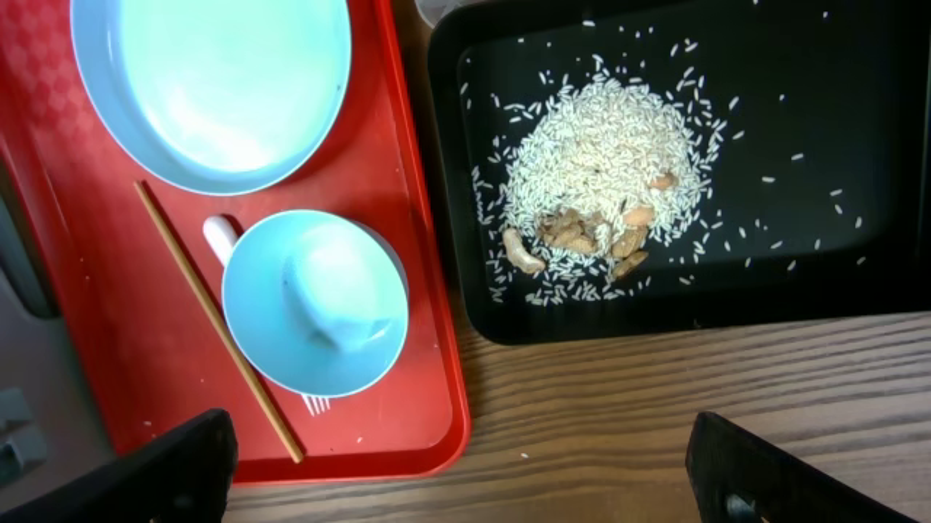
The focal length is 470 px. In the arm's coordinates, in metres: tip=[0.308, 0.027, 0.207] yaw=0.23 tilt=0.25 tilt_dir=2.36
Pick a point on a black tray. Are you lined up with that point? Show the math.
Black tray: pixel (845, 60)
Going straight down, the gripper lands at: (507, 245)
Error right in the picture ≈ 0.176 m
Error up in the picture ≈ 0.107 m
Picture right, in the arm's axes = (cos(yaw), sin(yaw)) = (cos(0.23), sin(0.23)) = (0.974, 0.228)
Picture up, in the arm's axes = (-sin(yaw), cos(yaw)) = (-0.228, 0.974)
Move = error right × picture right + error up × picture up = 0.176 × (0.974, 0.228) + 0.107 × (-0.228, 0.974) = (0.147, 0.144) m
Target = tip + move = (0.308, 0.027) + (0.147, 0.144) = (0.455, 0.171) m
Length of the move = √(0.147² + 0.144²) = 0.206 m
Lined up (within 0.02 m)? 0.206 ≥ 0.02, so no
